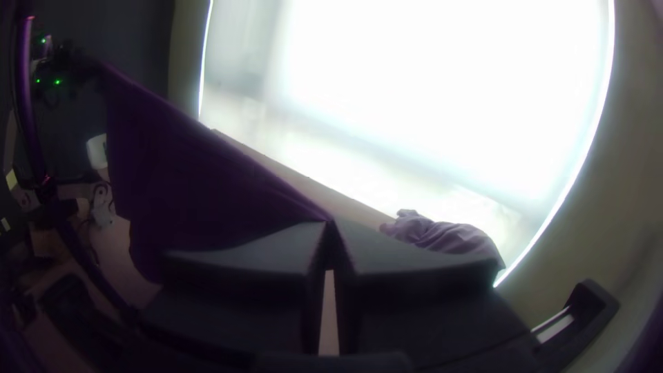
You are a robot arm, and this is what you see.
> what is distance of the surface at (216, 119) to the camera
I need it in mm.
1249
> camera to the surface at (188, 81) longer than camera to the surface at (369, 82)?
yes
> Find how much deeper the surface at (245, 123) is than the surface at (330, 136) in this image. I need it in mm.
198
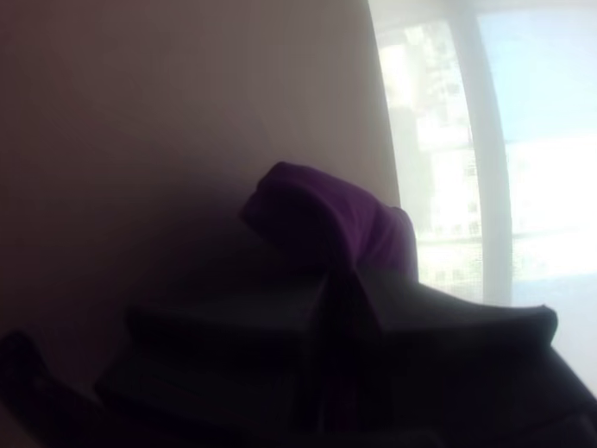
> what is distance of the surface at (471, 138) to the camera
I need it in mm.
414
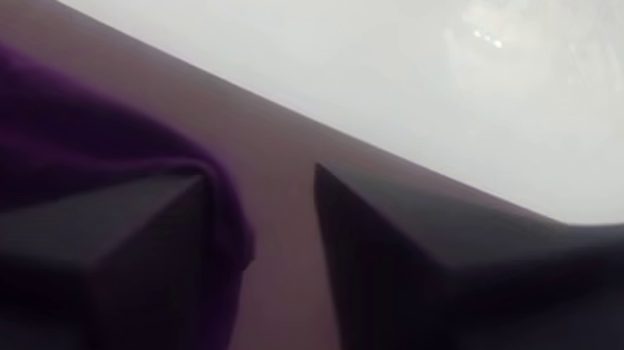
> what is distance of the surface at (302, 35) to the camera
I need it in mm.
339
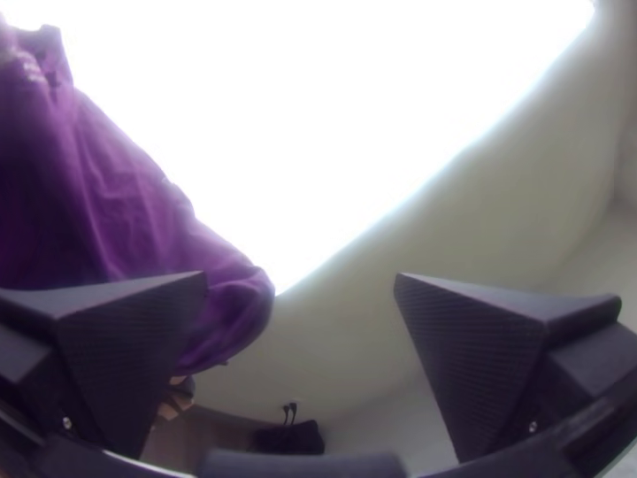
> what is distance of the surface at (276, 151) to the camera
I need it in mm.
497
